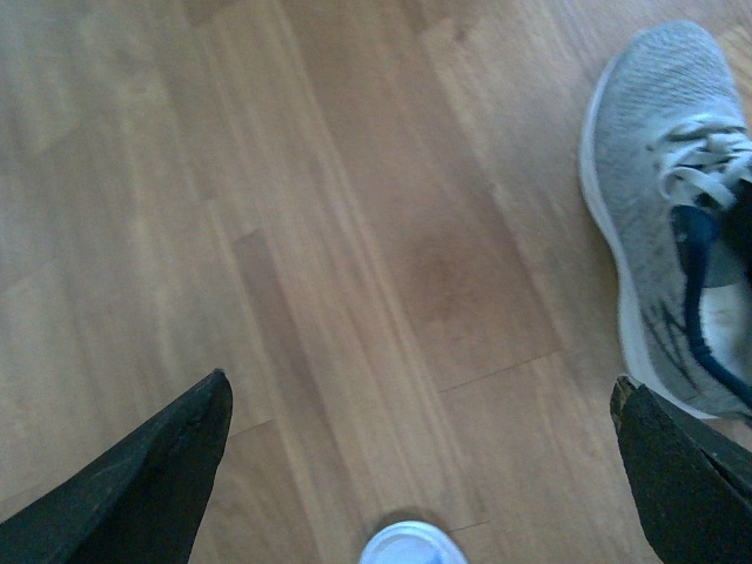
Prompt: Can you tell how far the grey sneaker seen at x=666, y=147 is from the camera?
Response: 27 cm

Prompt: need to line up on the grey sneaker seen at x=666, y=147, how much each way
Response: Right by 16 cm, then up by 1 cm

